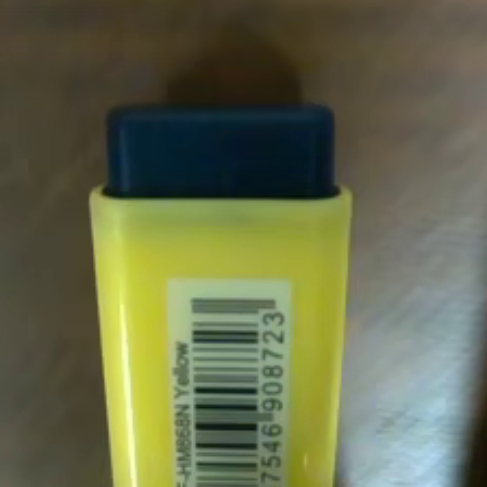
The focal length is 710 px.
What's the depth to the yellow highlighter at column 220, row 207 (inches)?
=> 2.4 in
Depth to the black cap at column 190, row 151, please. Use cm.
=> 6.0 cm
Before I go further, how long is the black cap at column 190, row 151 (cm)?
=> 1.9 cm
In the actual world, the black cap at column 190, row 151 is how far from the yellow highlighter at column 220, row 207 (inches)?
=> 0.2 in
